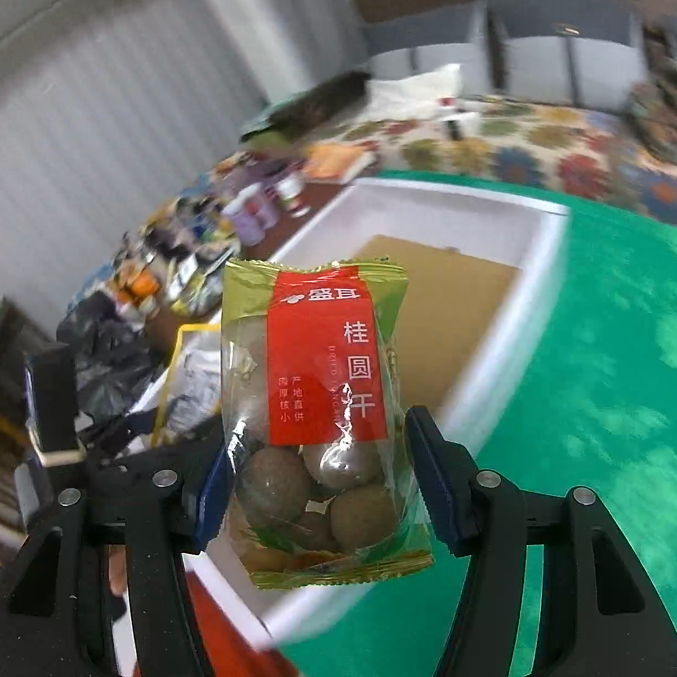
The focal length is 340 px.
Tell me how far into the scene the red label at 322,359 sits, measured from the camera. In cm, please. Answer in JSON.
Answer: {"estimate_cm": 10.4}
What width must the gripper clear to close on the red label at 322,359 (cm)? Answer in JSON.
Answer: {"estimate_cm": 3.4}
